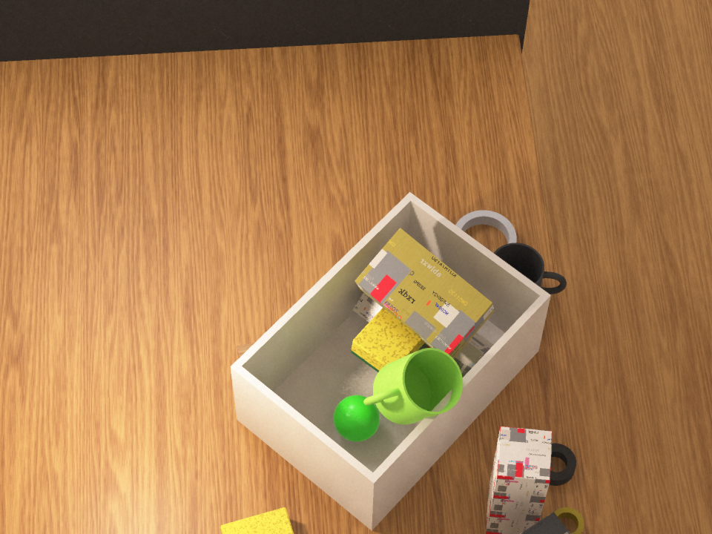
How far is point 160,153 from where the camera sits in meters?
2.71

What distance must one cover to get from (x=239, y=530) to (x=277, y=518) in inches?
2.12

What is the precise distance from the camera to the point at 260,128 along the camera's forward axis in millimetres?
2732

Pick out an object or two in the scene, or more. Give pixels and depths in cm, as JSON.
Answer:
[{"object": "ball", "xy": [356, 418], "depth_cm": 240.2}]

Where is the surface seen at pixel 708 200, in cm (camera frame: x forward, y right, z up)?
(370.5, 77.0, 14.5)

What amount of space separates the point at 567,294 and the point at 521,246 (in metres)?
1.07

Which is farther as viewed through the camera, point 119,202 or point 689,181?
point 689,181

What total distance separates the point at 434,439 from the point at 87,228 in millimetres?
666

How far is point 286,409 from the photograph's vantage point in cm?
229.4

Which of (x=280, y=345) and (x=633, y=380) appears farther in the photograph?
(x=633, y=380)

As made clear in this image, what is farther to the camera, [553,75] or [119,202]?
[553,75]

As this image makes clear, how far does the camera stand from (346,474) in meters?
2.29

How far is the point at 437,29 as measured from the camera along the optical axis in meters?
2.81

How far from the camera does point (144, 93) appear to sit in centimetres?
276.5

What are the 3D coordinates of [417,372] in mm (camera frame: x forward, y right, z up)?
(2371, 86, -148)

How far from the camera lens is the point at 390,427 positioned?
246.5 cm

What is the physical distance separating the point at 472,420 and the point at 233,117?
65.3cm

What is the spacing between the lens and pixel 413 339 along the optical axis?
2.39 metres
